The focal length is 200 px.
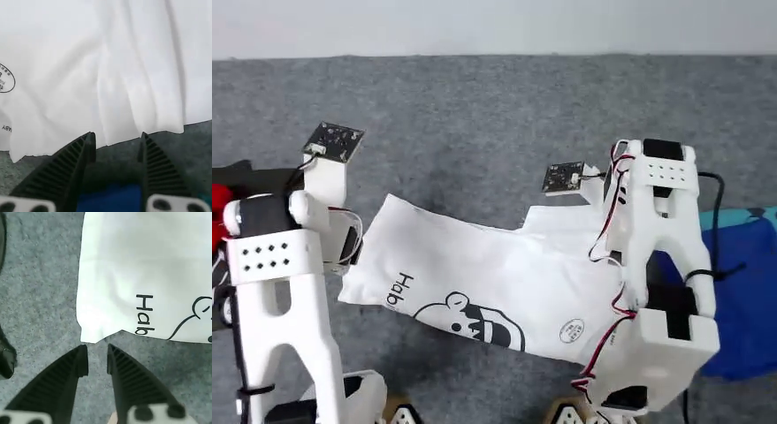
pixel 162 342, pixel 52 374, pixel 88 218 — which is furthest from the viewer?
pixel 162 342

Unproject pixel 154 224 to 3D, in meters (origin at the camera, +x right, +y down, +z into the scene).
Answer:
(0.049, -0.096, 0.208)

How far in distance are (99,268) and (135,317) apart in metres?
0.068

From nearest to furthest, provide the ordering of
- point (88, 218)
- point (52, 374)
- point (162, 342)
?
point (52, 374)
point (88, 218)
point (162, 342)

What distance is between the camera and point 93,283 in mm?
222

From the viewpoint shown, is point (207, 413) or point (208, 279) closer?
point (208, 279)

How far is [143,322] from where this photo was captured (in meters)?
0.229

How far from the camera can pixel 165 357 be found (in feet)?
0.796

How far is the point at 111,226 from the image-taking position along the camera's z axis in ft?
0.686

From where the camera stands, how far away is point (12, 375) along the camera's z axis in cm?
25.4

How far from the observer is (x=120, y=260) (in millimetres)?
217

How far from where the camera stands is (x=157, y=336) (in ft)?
0.763

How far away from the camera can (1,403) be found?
0.868 ft

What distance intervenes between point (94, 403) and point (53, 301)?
5.47 inches

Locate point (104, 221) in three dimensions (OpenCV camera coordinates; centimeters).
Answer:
(-0.2, -10.0, 20.8)

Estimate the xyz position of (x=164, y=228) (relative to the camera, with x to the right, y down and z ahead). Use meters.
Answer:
(0.060, -0.092, 0.208)

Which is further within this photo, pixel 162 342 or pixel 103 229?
pixel 162 342

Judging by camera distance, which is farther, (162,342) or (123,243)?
(162,342)

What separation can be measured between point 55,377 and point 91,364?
0.487 ft

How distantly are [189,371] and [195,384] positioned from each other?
0.064 ft

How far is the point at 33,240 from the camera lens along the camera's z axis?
215mm

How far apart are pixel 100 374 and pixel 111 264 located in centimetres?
13.3

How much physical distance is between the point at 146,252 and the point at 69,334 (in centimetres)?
12.7
